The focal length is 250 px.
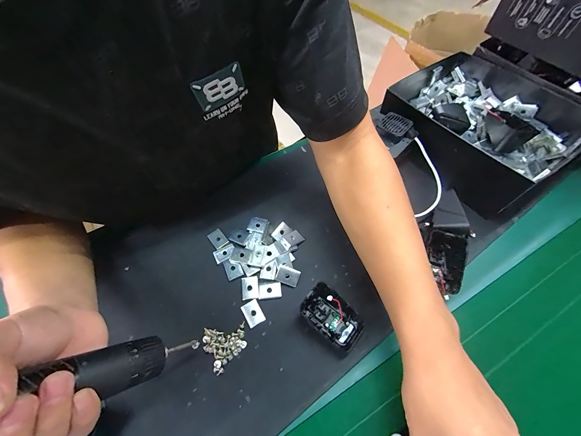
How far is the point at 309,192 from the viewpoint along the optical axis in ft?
1.276

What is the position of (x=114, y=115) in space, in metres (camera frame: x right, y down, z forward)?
(-0.136, -0.079, 0.194)

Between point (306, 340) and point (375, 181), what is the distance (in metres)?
0.192

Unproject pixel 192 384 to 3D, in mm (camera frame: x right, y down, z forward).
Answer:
(-103, 176, 264)

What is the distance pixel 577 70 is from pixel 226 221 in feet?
1.670

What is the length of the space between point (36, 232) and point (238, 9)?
301mm

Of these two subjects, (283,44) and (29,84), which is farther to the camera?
(283,44)

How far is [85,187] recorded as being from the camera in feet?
0.764

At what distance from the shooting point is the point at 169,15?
162mm

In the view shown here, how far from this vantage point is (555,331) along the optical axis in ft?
1.664

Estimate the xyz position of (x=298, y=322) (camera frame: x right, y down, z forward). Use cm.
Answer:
(1.0, 12.4, 29.5)

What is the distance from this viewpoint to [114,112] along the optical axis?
0.192m

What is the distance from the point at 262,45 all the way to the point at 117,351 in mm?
264

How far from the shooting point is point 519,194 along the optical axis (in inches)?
11.87

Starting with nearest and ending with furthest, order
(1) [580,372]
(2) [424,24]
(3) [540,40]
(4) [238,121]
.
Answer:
(4) [238,121]
(3) [540,40]
(1) [580,372]
(2) [424,24]

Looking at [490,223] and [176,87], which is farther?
[490,223]

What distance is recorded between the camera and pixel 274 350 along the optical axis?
0.281 metres

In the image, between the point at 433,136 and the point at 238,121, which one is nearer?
the point at 238,121

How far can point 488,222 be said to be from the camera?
34.8 centimetres

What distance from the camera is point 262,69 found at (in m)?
0.221

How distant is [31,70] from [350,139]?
0.798 feet

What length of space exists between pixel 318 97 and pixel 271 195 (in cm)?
17.9

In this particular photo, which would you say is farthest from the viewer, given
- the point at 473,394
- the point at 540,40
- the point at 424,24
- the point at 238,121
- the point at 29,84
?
the point at 424,24
